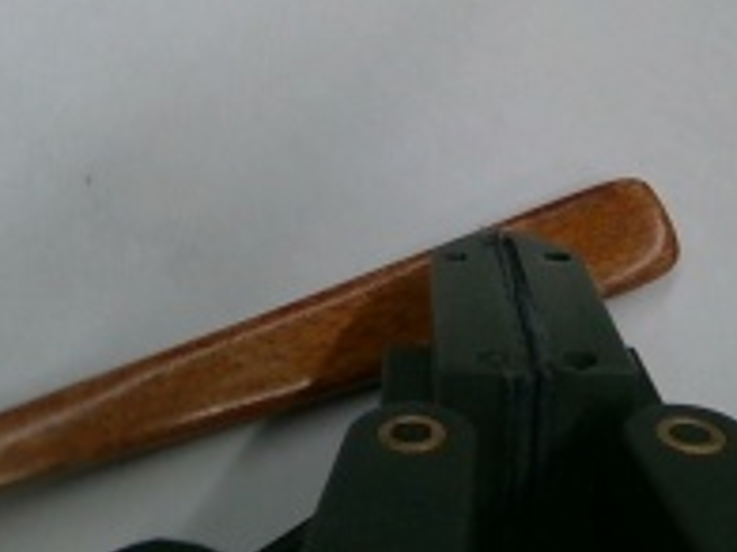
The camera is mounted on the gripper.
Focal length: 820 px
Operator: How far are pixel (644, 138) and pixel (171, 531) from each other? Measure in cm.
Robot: 9.2 centimetres
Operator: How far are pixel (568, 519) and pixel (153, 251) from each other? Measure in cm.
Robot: 6.8 centimetres
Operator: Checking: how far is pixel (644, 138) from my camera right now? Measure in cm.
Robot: 13.0 centimetres
